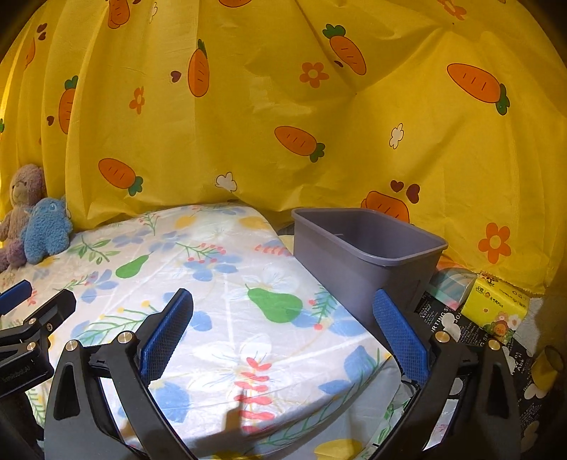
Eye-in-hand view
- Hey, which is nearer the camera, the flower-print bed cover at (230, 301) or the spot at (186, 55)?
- the flower-print bed cover at (230, 301)
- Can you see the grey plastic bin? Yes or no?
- yes
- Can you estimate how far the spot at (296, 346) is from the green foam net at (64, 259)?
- This photo doesn't show any green foam net.
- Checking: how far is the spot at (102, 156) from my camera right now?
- Around 456mm.
